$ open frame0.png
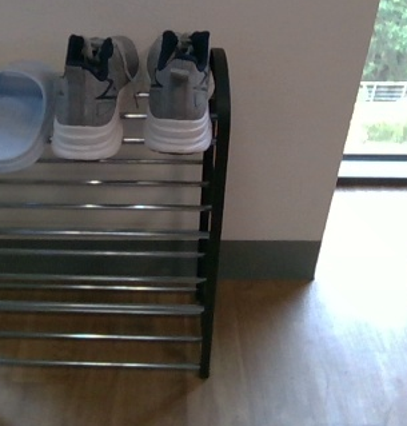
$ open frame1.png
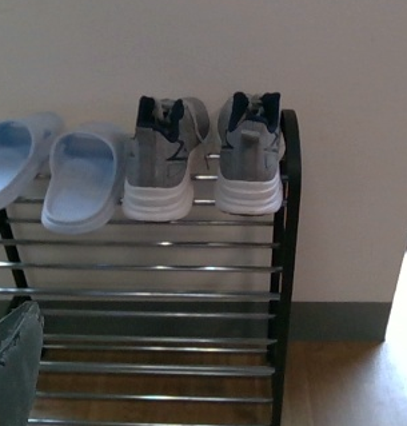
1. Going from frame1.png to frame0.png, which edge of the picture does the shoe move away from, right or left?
Right
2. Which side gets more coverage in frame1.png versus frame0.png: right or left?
Left
